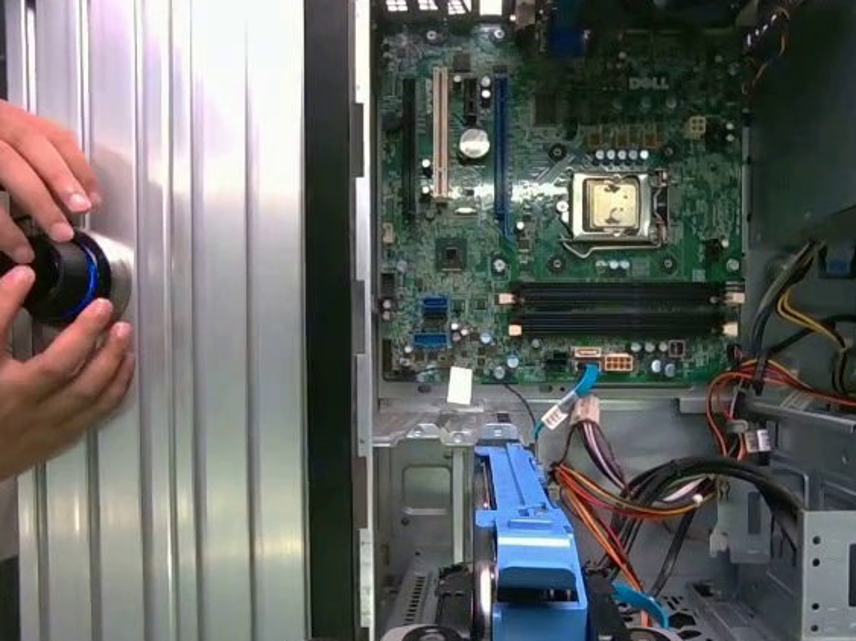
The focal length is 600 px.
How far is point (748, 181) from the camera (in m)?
0.410
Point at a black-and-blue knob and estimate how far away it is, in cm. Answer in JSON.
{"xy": [64, 277], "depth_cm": 38.5}
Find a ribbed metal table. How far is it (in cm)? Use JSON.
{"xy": [201, 375], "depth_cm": 43.4}
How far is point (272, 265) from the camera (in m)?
0.431
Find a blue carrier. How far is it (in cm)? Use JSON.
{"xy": [528, 581], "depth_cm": 13.0}
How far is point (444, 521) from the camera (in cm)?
42.8
